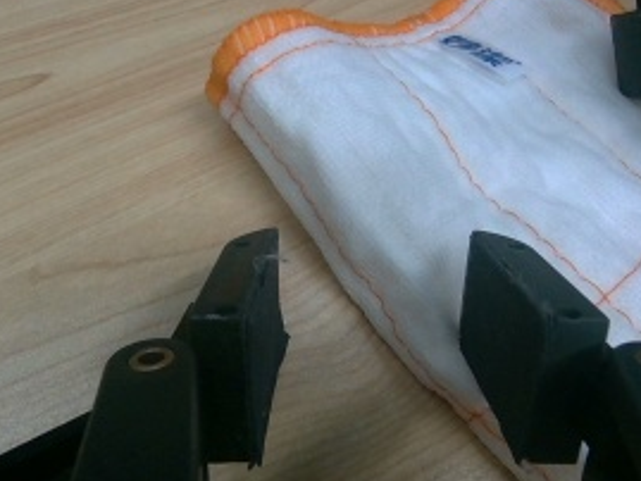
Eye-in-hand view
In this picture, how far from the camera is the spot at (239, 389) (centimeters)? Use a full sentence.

The distance from the camera to the spot at (239, 389) is 7.1 centimeters.

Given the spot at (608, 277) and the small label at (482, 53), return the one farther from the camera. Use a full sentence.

From the camera's viewpoint, the farther of the spot at (608, 277) and the small label at (482, 53) is the small label at (482, 53).

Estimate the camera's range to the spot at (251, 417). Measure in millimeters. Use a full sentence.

The estimated depth of the spot at (251, 417) from the camera is 72 millimeters.

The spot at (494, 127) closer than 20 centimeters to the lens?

Yes

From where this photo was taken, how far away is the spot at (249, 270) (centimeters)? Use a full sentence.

The distance from the camera to the spot at (249, 270) is 8.1 centimeters.

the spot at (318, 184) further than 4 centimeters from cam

Yes

